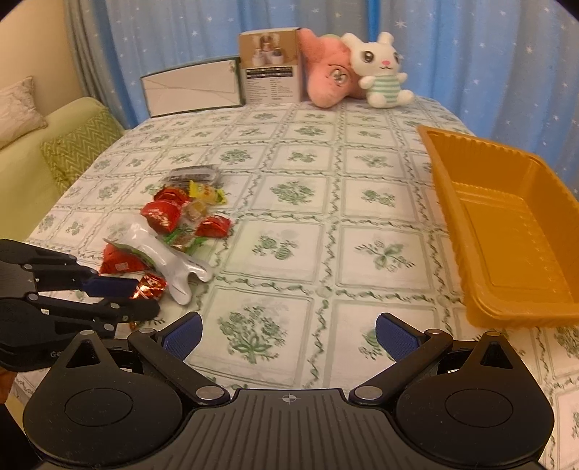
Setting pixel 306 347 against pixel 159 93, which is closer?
pixel 306 347

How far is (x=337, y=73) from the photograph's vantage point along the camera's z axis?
1.642 feet

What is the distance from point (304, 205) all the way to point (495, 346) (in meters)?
0.245

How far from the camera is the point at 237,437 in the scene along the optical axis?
4.3 cm

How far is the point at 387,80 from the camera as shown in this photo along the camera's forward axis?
0.466m

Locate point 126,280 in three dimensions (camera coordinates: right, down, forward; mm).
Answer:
(-136, 25, 198)

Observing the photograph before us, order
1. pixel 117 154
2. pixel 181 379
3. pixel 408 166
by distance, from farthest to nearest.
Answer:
pixel 117 154 > pixel 408 166 > pixel 181 379

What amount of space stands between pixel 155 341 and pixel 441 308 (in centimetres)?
20.2

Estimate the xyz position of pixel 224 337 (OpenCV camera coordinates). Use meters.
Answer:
(-0.048, 0.065, 0.192)

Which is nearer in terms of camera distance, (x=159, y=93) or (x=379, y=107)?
(x=379, y=107)

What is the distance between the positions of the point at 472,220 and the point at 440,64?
633mm

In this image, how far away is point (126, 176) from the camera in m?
0.389

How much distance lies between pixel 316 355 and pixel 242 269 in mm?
100

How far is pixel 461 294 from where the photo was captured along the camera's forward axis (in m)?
0.197

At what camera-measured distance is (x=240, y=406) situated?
0.052 m

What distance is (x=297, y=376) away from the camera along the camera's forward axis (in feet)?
0.551

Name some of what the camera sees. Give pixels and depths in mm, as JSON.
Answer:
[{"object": "floral tablecloth", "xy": [308, 181], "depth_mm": 324}, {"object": "orange tray", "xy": [507, 235], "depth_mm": 240}]

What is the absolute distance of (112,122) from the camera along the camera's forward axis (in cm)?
104.7
